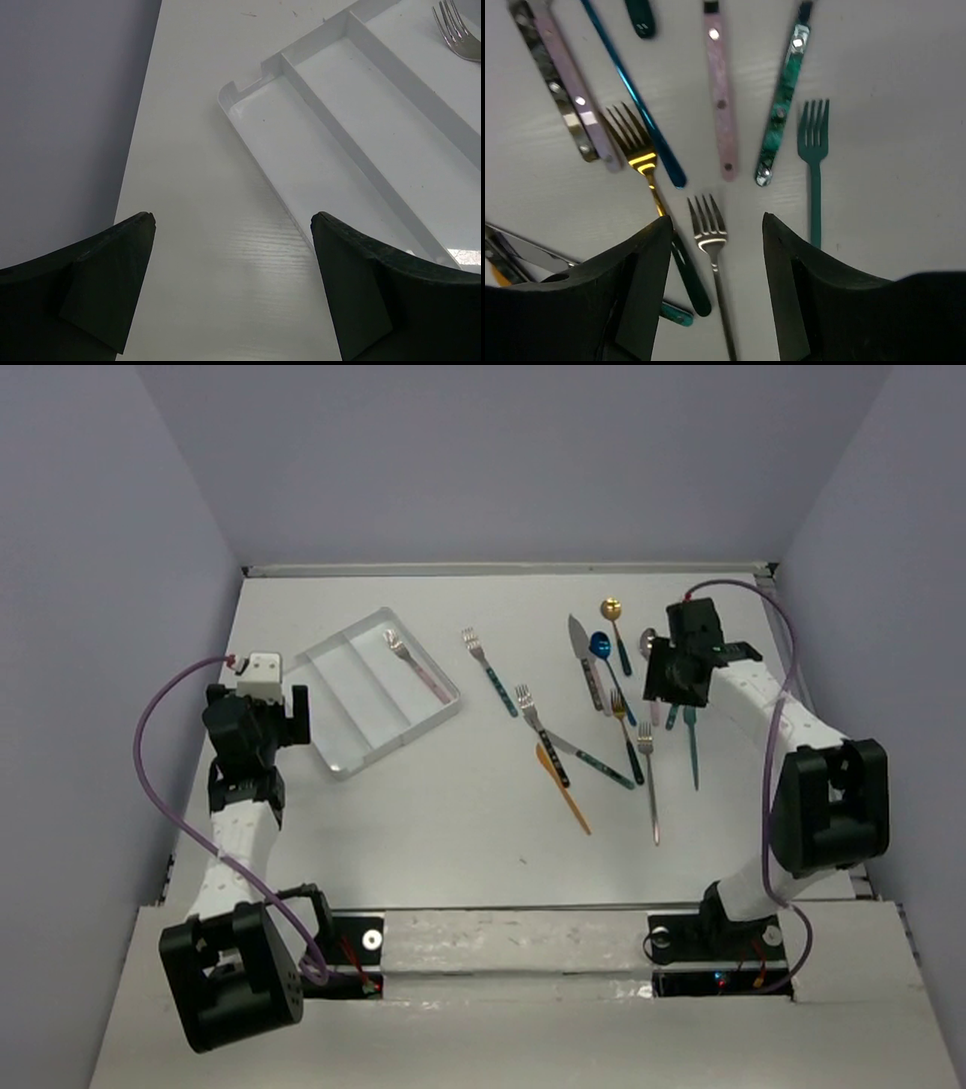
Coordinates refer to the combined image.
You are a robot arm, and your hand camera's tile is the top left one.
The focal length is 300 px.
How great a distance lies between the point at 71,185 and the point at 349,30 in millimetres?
327

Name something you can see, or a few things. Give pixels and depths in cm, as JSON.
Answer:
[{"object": "tray", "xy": [301, 150], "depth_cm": 28.6}]

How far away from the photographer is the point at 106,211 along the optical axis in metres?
0.320

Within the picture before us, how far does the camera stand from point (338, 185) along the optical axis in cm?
26.8

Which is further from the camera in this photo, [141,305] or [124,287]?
[141,305]

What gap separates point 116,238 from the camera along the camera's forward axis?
0.357 ft

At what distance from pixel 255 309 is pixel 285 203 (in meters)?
0.095

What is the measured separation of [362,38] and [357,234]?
260 millimetres

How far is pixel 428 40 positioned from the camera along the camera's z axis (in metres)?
0.292

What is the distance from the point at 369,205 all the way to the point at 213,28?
0.279m

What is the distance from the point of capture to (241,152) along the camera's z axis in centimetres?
30.0

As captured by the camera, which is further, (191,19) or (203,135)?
(191,19)

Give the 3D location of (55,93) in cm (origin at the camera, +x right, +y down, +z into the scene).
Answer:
(-17.8, -8.6, 27.6)

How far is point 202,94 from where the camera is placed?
1.093ft

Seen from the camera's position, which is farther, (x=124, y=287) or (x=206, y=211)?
(x=206, y=211)

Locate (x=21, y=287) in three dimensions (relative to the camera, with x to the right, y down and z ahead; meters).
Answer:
(-0.048, 0.022, 0.063)

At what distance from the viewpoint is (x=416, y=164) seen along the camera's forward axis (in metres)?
0.259

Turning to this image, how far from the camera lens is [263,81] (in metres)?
0.310
